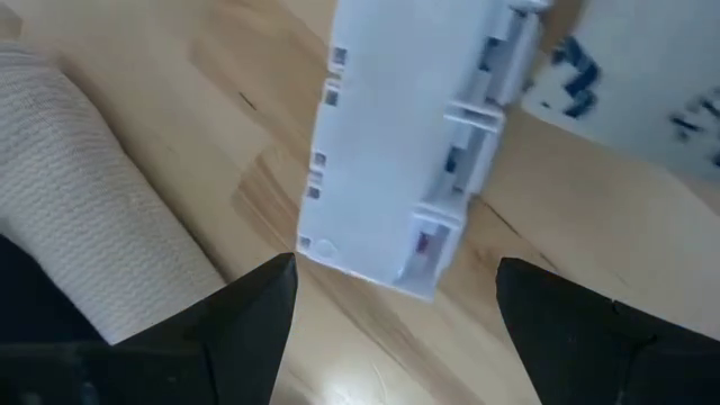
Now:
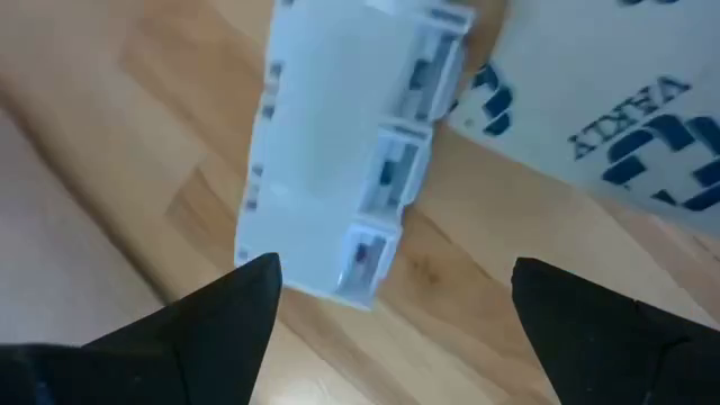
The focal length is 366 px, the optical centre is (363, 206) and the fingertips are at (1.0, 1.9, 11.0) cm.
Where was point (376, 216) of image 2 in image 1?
[439, 205]
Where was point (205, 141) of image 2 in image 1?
[267, 130]
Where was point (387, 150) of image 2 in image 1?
[453, 136]
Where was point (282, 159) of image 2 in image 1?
[341, 146]
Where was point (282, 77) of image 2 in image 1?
[347, 64]
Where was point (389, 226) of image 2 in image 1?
[453, 216]
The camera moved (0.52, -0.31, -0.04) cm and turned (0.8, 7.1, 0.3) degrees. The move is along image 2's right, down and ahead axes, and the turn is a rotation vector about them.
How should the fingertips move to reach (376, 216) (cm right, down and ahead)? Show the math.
Match in image 1: (439, 205)
Lens distortion: small
Without the rotation = (439, 205) rotated by (-0.8, -7.1, -0.3) degrees = (393, 210)
Disparity in x = 393 - 376 = 17 px
Pixels from centre = 393 - 363 = 30 px
Depth = (focal length * move right - pixels from centre * move ahead) / disparity = (366 * 0.52 - 30 * (-0.04)) / 17 = (190.32 - (-1.2)) / 17 = 191.52 / 17 = 11.3 cm
Right of the camera = (x - centre x) * depth / focal length = (376 - 363) * 11.3 / 366 = 0.4 cm
Down from the camera = (y - centre y) * depth / focal length = (216 - 206) * 11.3 / 366 = 0.3 cm
From the fingertips = (right, down, depth) - fingertips = (0.4, 0.3, 11.3) - (1.0, 1.9, 11.0) = (-0.6, -1.6, 0.3) cm
If I closed now, would that point be between the fingertips? maybe
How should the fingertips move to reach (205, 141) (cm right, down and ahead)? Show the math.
Match in image 1: (267, 130)
Lens distortion: small
Without the rotation = (267, 130) rotated by (-0.8, -7.1, -0.3) degrees = (217, 133)
Disparity in x = 217 - 205 = 12 px
Pixels from centre = 217 - 363 = -146 px
Depth = (focal length * move right - pixels from centre * move ahead) / disparity = (366 * 0.52 - (-146) * (-0.04)) / 12 = (190.32 - 5.84) / 12 = 184.48 / 12 = 15.4 cm
Right of the camera = (x - centre x) * depth / focal length = (205 - 363) * 15.4 / 366 = -6.6 cm
Down from the camera = (y - centre y) * depth / focal length = (141 - 206) * 15.4 / 366 = -2.7 cm
From the fingertips = (right, down, depth) - fingertips = (-6.6, -2.7, 15.4) - (1.0, 1.9, 11.0) = (-7.6, -4.6, 4.4) cm
If I closed now, would that point be between the fingertips? no
